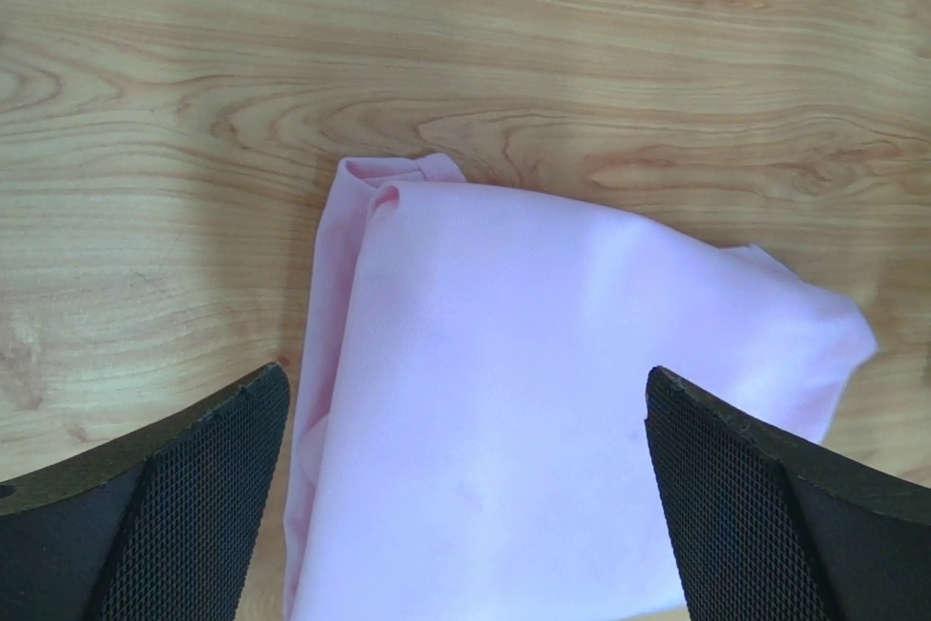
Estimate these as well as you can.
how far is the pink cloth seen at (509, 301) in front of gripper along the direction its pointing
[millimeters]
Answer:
70
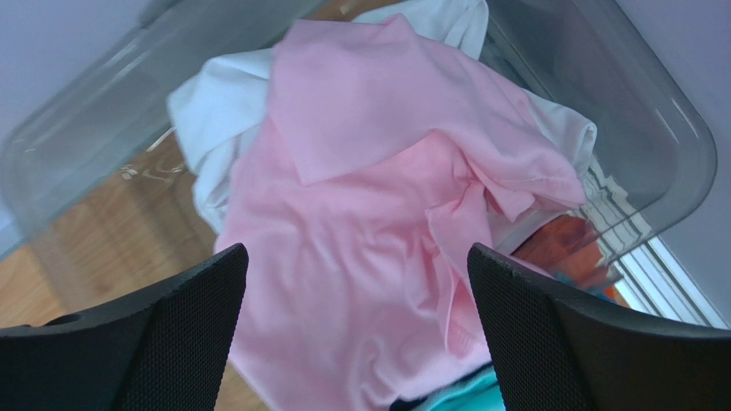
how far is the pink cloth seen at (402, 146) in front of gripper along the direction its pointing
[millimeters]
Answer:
86
